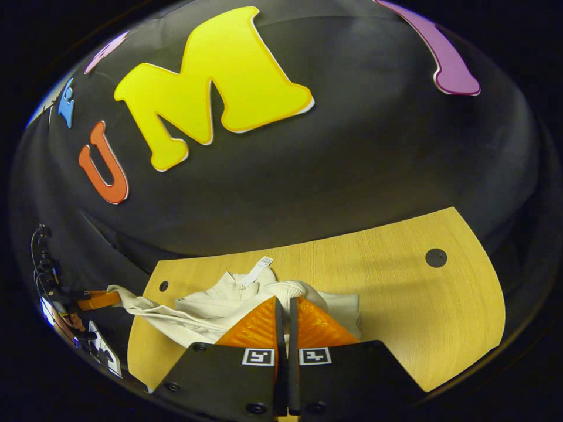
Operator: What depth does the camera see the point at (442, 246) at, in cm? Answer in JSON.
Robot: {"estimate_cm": 31.3}
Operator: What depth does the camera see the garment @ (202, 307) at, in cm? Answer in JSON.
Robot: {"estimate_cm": 42.0}
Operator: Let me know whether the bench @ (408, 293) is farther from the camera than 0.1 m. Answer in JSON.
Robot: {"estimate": true}
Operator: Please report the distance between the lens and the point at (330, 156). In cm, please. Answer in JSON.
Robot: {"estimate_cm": 30.0}
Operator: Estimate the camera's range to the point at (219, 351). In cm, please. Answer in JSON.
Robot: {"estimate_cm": 5.8}
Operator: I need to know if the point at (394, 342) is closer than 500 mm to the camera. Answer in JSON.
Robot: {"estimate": true}
